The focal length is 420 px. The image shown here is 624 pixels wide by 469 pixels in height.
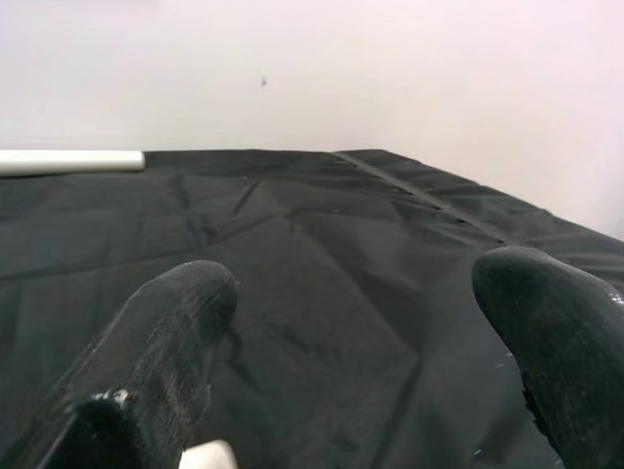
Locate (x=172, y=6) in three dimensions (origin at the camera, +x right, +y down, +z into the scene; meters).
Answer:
(-0.183, -0.299, 0.550)

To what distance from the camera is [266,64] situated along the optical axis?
623 millimetres

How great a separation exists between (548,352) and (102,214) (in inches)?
14.70

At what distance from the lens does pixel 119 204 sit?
1.306 feet

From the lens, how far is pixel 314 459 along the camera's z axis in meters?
0.151

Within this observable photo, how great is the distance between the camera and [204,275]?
0.277 feet

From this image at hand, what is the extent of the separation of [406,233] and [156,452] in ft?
1.003

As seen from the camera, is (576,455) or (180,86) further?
(180,86)

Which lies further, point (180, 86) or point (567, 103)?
point (567, 103)

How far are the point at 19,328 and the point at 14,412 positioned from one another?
0.061 m

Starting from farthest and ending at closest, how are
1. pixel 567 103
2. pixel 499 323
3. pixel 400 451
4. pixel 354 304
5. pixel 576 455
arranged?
pixel 567 103 → pixel 354 304 → pixel 400 451 → pixel 499 323 → pixel 576 455

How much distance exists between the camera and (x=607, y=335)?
0.207 ft

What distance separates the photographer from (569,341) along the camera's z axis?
0.069 meters

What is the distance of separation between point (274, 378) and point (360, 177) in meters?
0.393

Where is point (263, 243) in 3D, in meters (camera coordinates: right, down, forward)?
(-0.037, 0.007, 0.321)

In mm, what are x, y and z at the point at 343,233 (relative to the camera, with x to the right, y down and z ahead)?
(26, -1, 345)

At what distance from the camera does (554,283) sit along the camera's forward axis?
0.076 m

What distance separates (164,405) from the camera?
65 mm

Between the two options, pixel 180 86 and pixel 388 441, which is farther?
pixel 180 86

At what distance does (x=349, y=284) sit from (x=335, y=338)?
57 mm

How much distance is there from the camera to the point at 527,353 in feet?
0.259

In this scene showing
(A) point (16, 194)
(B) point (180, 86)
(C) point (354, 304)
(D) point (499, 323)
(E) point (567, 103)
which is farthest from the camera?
(E) point (567, 103)
